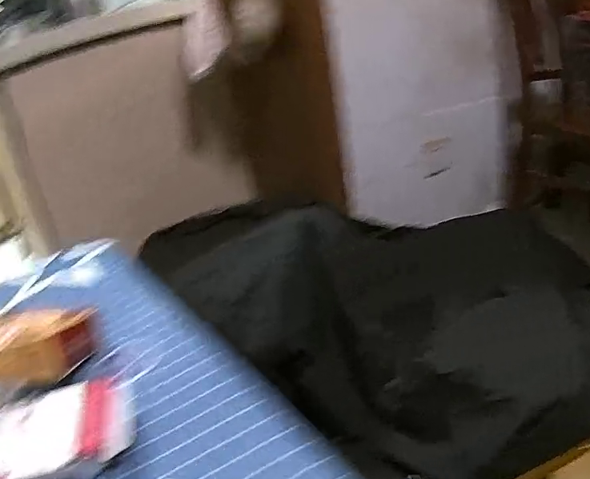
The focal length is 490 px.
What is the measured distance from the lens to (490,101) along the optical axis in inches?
51.97

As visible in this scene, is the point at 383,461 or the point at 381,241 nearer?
the point at 383,461

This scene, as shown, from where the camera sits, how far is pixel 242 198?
124.9cm

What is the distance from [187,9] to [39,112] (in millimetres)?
379

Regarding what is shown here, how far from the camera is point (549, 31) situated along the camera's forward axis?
135.2 centimetres

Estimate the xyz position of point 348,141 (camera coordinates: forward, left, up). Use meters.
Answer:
(1.018, -0.110, 0.209)

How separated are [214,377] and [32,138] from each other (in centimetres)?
84.4

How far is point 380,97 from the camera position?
104.6cm

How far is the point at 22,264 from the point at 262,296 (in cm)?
156.6

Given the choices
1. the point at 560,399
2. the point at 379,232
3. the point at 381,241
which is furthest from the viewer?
the point at 379,232

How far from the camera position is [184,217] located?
45.42 inches

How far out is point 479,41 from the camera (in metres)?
1.221

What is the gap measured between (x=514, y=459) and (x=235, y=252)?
0.559 m

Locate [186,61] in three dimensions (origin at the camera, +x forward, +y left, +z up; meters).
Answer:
(1.042, 0.236, 0.411)

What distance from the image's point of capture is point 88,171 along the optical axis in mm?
983

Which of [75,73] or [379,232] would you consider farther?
[379,232]

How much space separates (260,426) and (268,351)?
21.33 inches

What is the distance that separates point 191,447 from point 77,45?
36.22 inches

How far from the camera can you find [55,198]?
954 millimetres

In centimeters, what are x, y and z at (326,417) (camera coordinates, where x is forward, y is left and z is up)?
(80.6, -5.5, -30.5)

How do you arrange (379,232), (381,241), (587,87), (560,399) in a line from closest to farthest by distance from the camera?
(560,399)
(381,241)
(379,232)
(587,87)

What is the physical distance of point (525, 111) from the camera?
1305 millimetres

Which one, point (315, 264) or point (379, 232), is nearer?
point (315, 264)
